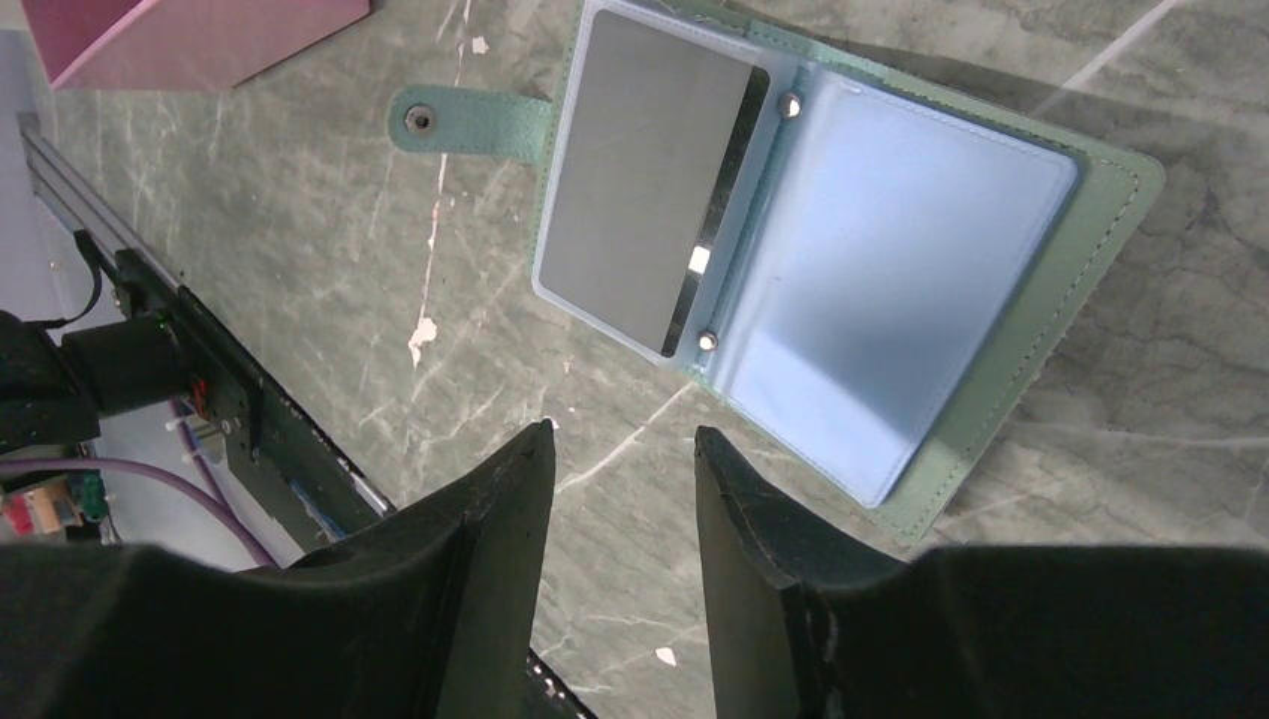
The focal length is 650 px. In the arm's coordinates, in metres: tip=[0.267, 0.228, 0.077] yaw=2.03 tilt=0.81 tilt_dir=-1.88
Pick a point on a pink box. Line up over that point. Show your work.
Pink box: at (117, 44)
Going straight down, the gripper lands at: (736, 373)
Error right in the picture ~ -0.230 m
Error up in the picture ~ 0.096 m
Picture right, in the arm's axes = (cos(yaw), sin(yaw)) = (cos(2.03), sin(2.03)) = (-0.443, 0.896)
Picture up, in the arm's axes = (-sin(yaw), cos(yaw)) = (-0.896, -0.443)
Move = error right * picture right + error up * picture up = -0.230 * (-0.443, 0.896) + 0.096 * (-0.896, -0.443) = (0.016, -0.249) m
Goal = tip + move = (0.267, 0.228) + (0.016, -0.249) = (0.283, -0.021) m
Length of the move = sqrt(0.016**2 + (-0.249)**2) = 0.250 m
Lined up already (within 0.02 m)? 0.250 >= 0.02, so no
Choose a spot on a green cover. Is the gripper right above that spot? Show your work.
Green cover: at (1121, 176)
Going straight down, the gripper lands at: (736, 373)
Error right in the picture ~ 0.081 m
Error up in the picture ~ 0.059 m
Picture right, in the arm's axes = (cos(yaw), sin(yaw)) = (cos(2.03), sin(2.03)) = (-0.443, 0.896)
Picture up, in the arm's axes = (-sin(yaw), cos(yaw)) = (-0.896, -0.443)
Move = error right * picture right + error up * picture up = 0.081 * (-0.443, 0.896) + 0.059 * (-0.896, -0.443) = (-0.089, 0.046) m
Goal = tip + move = (0.267, 0.228) + (-0.089, 0.046) = (0.178, 0.274) m
Length of the move = sqrt((-0.089)**2 + 0.046**2) = 0.100 m
Lined up (within 0.02 m)? 0.100 >= 0.02, so no
